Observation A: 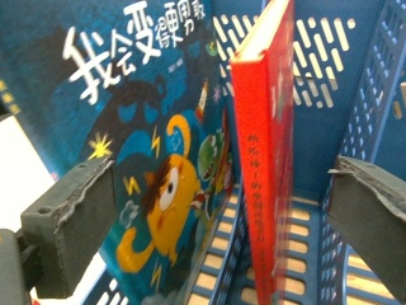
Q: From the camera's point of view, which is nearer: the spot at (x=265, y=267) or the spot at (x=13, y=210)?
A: The closer one is the spot at (x=265, y=267).
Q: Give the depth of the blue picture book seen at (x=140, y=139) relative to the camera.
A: The blue picture book seen at (x=140, y=139) sits about 17 centimetres away.
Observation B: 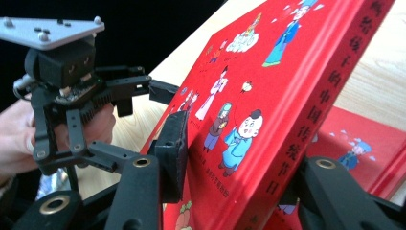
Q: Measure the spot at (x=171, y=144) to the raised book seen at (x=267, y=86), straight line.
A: About 4 centimetres, straight-line.
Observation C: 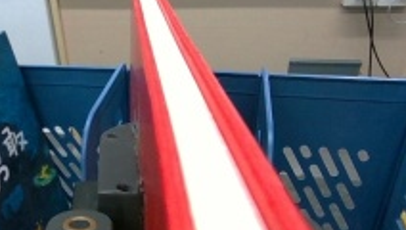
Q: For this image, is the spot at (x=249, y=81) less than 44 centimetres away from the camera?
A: yes
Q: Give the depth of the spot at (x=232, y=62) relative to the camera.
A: Estimated at 144 centimetres.
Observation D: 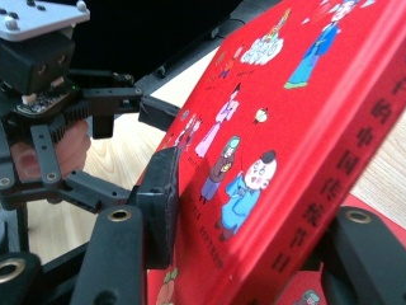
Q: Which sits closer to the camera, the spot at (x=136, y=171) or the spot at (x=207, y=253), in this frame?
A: The spot at (x=207, y=253) is the nearer one.
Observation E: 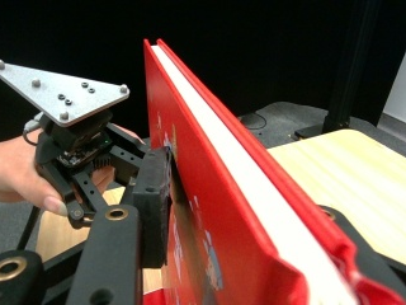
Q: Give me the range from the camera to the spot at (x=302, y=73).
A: That's 162 centimetres.
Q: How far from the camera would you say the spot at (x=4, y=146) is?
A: It's roughly 24 centimetres from the lens.
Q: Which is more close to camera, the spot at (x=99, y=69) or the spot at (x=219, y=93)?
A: The closer one is the spot at (x=99, y=69).
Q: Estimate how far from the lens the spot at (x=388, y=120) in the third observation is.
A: That's 26 centimetres.
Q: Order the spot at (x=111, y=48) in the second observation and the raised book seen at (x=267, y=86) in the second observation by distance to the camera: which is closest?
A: The raised book seen at (x=267, y=86) in the second observation, I think.
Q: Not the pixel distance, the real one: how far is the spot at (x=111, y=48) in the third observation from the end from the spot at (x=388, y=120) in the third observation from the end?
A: It's about 129 centimetres.
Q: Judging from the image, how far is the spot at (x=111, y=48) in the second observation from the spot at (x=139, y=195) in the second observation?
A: Approximately 132 centimetres.
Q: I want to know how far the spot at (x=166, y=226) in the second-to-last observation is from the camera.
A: It's roughly 7 centimetres from the lens.
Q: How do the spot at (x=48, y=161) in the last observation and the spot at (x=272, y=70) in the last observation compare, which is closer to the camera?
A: The spot at (x=48, y=161) in the last observation.
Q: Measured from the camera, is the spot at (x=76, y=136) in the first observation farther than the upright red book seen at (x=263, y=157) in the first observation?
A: yes
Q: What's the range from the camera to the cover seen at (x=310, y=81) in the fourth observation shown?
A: It's 7 centimetres away.
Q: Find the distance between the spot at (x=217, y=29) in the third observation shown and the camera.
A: Somewhere near 139 centimetres.
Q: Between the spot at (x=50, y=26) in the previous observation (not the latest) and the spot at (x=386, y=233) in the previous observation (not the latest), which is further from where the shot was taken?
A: The spot at (x=50, y=26) in the previous observation (not the latest) is more distant.
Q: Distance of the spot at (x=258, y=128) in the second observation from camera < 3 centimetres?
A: no
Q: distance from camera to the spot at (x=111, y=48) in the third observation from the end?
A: I'd say 145 centimetres.
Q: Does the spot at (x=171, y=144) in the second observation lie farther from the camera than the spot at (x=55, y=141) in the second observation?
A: no
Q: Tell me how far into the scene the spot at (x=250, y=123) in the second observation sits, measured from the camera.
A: Close to 7 centimetres.
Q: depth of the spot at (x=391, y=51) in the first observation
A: 18 centimetres, roughly.
